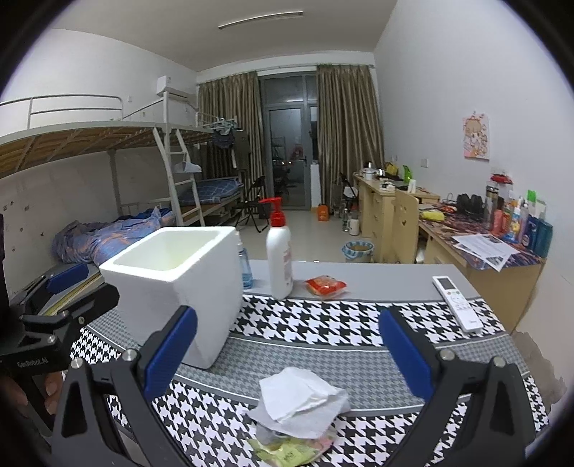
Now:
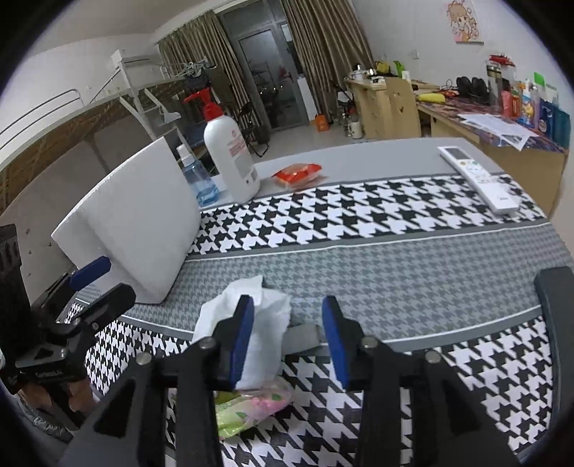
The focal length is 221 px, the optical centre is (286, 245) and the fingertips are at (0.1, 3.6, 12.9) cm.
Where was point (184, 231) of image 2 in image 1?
[232, 312]
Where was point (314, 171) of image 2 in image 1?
[340, 287]
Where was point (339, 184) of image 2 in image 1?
[357, 301]
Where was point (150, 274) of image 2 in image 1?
[209, 345]
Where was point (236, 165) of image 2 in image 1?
[284, 269]
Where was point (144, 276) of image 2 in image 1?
[203, 344]
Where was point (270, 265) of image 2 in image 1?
[309, 357]
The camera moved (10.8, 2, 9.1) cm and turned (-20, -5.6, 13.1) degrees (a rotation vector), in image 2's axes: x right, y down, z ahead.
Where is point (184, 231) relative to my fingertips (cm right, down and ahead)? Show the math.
Match in image 1: (232, 312)
Lens distortion: too large to triangulate
Depth by eye ≈ 30.2 cm
Right of the camera ≈ -15.1 cm
Down from the camera ≈ -2.0 cm
From the fingertips = (right, down, depth) - fingertips = (-15.1, -2.0, 30.2) - (0.1, 3.6, 12.9) = (-15.2, -5.6, 17.3) cm
Between the fingers? no
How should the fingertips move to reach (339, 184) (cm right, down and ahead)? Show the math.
Match in image 1: (357, 301)
Lens distortion: too large to triangulate
Depth by eye ≈ 31.4 cm
Right of the camera ≈ 7.9 cm
Down from the camera ≈ -9.1 cm
From the fingertips = (right, down, depth) - fingertips = (7.9, -9.1, 31.4) - (0.1, 3.6, 12.9) = (7.8, -12.7, 18.5) cm
Between the fingers? no
